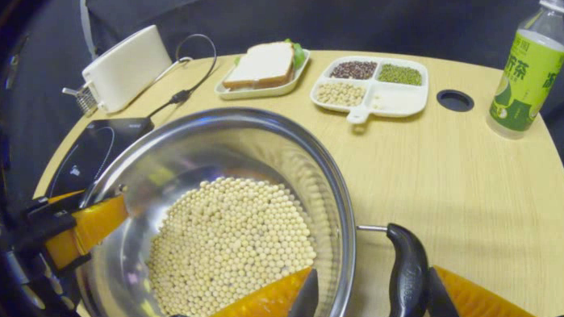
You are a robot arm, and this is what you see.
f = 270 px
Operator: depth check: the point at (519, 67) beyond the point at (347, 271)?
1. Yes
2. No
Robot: 1
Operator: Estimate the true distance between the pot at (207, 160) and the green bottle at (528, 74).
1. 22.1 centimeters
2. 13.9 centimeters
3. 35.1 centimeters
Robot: 3
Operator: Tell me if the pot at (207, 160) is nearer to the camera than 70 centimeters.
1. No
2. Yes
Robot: 2
